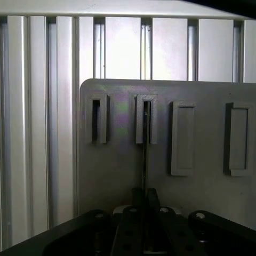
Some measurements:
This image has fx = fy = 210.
> In this picture, how far from the camera is the slotted grey holder at (145, 120)?
A. 9.9 cm B. 15.1 cm C. 6.5 cm
B
> Is the surface at (58, 134) less than 10 cm out from the lens?
A. Yes B. No
B
> Please report the distance between the lens and the grey fixture plate at (112, 175).
A. 17.2 cm B. 67.8 cm C. 34.1 cm
A
> I want to know how far the surface at (207, 27) is from the camera.
A. 4.1 cm B. 10.9 cm C. 6.6 cm D. 17.8 cm
D
